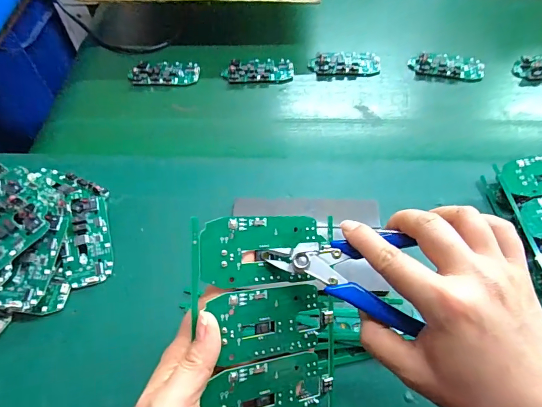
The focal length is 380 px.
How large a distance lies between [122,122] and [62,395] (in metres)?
0.318

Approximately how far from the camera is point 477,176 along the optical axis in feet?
1.365

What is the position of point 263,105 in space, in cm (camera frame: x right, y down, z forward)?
(-1.0, -12.8, 49.2)

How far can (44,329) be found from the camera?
33.7cm

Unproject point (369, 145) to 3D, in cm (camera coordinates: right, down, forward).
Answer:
(11.9, -7.0, 45.7)

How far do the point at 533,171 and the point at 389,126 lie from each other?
0.523 feet

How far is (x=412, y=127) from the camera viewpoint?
469 mm

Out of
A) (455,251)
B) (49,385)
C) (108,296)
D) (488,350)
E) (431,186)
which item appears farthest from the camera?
(431,186)

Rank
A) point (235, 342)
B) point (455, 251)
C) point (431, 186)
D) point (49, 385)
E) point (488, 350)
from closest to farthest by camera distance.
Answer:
point (488, 350) → point (455, 251) → point (235, 342) → point (49, 385) → point (431, 186)

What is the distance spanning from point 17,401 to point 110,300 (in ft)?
0.332

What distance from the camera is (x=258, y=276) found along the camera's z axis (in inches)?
9.90

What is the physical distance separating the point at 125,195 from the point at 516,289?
14.11 inches

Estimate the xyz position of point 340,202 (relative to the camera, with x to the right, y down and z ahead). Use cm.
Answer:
(7.4, -0.1, 40.3)

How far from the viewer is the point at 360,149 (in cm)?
45.4

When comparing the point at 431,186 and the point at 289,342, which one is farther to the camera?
the point at 431,186

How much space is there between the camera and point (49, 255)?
349 millimetres

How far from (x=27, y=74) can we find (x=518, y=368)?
816 mm

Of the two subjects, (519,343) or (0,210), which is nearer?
(519,343)

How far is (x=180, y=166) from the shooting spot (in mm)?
438

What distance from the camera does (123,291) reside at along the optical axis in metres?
0.359

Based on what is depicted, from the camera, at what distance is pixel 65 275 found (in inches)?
14.06

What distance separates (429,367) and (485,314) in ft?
0.141

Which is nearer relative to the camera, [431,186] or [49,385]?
[49,385]
